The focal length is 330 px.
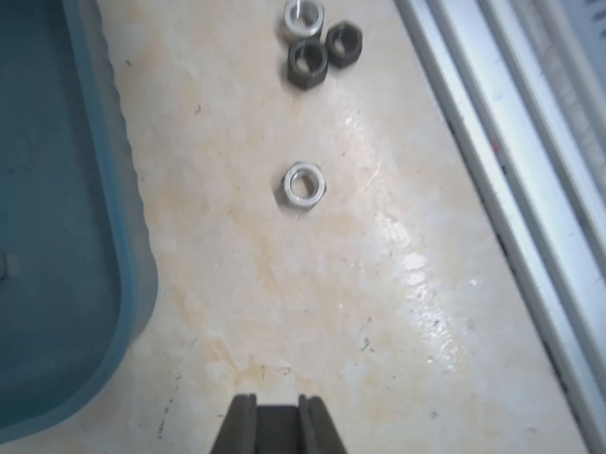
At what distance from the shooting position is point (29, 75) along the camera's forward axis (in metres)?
0.177

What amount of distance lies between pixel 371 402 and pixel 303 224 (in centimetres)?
10.1

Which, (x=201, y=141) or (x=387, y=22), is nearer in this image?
(x=201, y=141)

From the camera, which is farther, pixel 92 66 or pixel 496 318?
pixel 496 318

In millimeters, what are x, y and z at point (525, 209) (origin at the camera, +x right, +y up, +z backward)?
(130, 10, -211)

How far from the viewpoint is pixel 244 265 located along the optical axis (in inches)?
7.37

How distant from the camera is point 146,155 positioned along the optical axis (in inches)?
7.22

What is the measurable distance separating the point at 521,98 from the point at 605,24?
0.071 m

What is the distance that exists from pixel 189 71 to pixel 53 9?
0.092 metres

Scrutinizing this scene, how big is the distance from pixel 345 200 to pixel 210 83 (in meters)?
0.106

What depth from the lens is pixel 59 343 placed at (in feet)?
0.555

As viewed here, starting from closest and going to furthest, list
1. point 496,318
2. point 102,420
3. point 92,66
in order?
point 92,66 < point 102,420 < point 496,318

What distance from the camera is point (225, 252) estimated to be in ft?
0.611

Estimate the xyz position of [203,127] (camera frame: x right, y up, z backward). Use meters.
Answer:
(-0.060, 0.056, -0.189)

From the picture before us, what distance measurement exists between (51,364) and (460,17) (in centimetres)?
30.8

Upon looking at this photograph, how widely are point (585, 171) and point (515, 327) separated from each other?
9.8 centimetres

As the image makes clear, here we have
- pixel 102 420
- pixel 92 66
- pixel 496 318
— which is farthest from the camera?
pixel 496 318

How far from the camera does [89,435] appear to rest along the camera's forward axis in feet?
0.558

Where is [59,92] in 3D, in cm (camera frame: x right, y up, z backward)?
(-14.6, 7.5, -17.8)

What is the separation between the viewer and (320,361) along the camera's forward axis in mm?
189

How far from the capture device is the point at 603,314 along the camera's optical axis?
211 mm

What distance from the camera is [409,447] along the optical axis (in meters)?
0.192

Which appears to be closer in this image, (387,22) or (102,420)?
(102,420)
